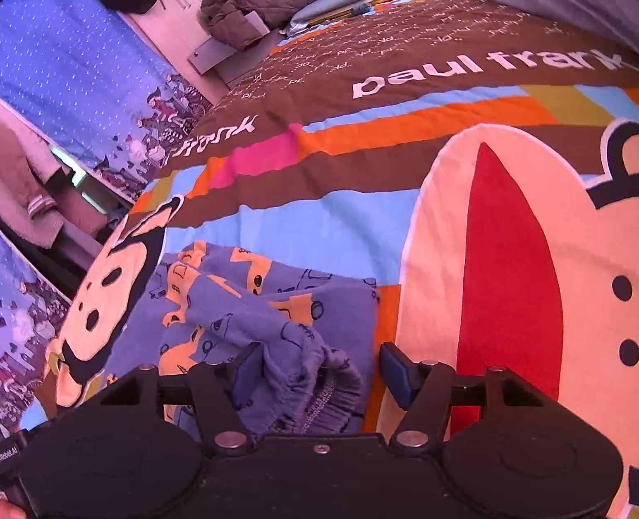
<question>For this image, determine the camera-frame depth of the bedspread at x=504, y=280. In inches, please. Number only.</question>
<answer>5.6</answer>
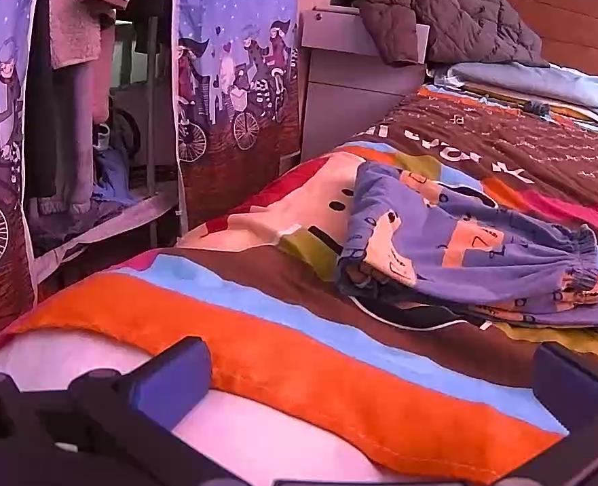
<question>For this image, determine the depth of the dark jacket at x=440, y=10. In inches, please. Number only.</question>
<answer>57.0</answer>
